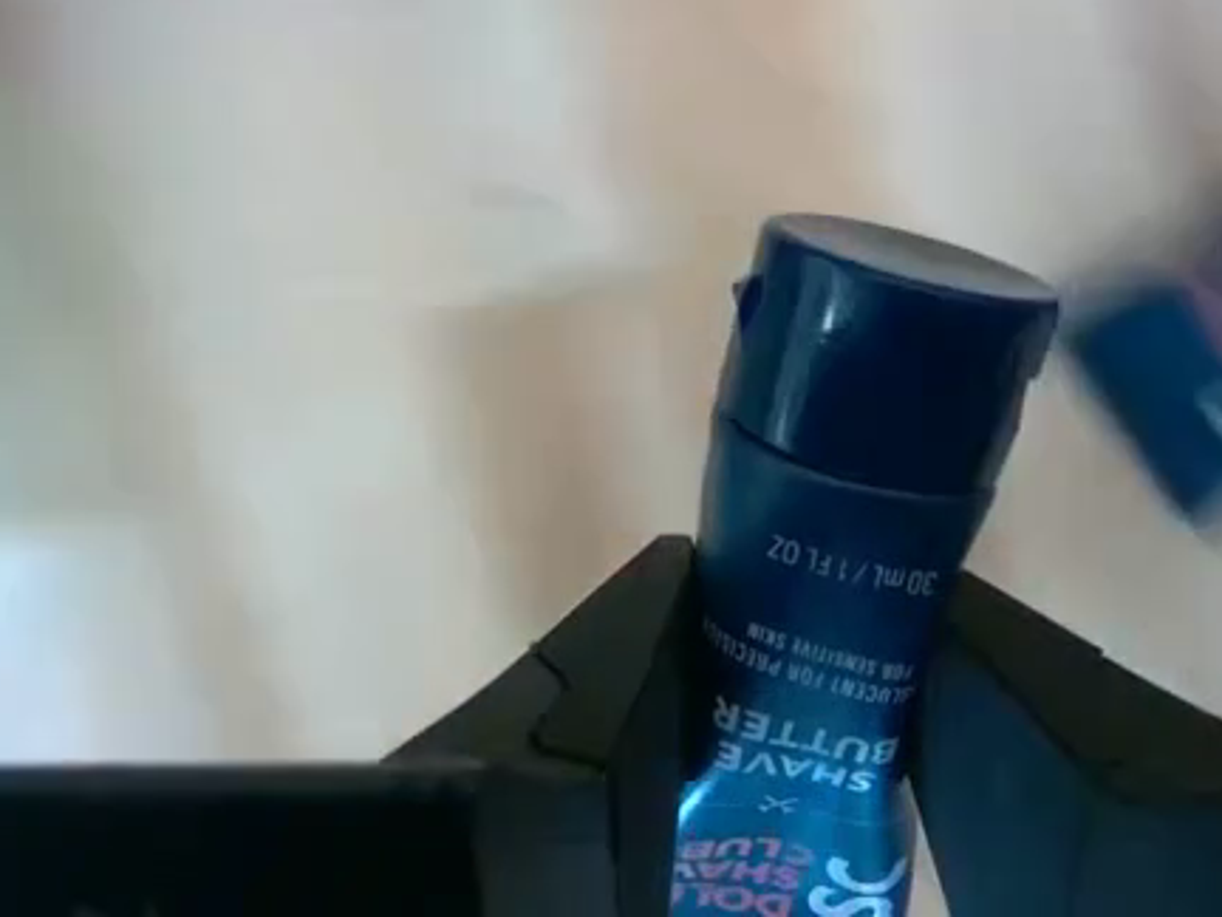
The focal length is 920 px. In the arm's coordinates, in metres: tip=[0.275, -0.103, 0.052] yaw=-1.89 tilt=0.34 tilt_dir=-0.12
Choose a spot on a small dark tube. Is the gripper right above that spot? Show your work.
Small dark tube: pixel (881, 437)
Where the gripper would land: (788, 575)
Error right in the picture ≈ 0.008 m
Error up in the picture ≈ 0.018 m
Picture right, in the arm's axes = (cos(yaw), sin(yaw)) = (cos(-1.89), sin(-1.89)) = (-0.314, -0.949)
Picture up, in the arm's axes = (-sin(yaw), cos(yaw)) = (0.949, -0.314)
Move = error right × picture right + error up × picture up = 0.008 × (-0.314, -0.949) + 0.018 × (0.949, -0.314) = (0.015, -0.013) m
Target = tip + move = (0.275, -0.103) + (0.015, -0.013) = (0.290, -0.116) m
Distance to move = √(0.015² + (-0.013)²) = 0.01985 m
Lined up (within 0.02 m)? 0.01985 < 0.02, so yes
